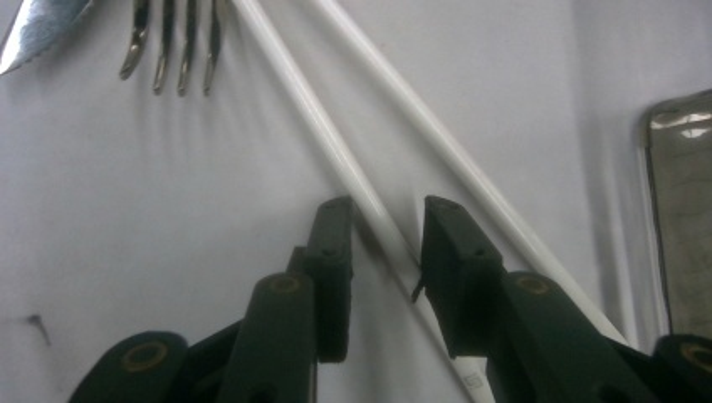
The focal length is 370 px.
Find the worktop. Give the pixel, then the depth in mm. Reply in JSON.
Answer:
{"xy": [126, 209], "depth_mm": 100}

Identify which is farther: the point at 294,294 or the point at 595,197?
the point at 595,197

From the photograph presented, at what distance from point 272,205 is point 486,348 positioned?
67 mm

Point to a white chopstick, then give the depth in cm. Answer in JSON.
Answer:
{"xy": [336, 151], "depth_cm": 10.9}

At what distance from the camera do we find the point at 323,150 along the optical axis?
10.9cm

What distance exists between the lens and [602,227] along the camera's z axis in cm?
12.6

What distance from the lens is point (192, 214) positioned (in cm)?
10.3

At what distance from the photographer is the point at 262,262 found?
0.107 meters

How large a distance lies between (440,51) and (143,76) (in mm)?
87

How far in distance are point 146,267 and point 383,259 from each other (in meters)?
0.068

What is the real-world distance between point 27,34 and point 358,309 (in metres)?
0.114

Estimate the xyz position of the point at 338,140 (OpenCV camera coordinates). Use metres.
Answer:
(-0.005, -0.018, 0.109)

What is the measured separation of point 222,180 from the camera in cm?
10.4

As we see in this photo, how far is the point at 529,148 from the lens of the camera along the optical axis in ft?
0.395

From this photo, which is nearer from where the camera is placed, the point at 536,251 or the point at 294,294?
the point at 294,294

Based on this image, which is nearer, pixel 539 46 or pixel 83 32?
pixel 83 32

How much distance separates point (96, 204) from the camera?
0.323 feet

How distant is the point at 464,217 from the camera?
0.083 meters

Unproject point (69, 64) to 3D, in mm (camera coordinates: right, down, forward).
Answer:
(-76, -36, 96)
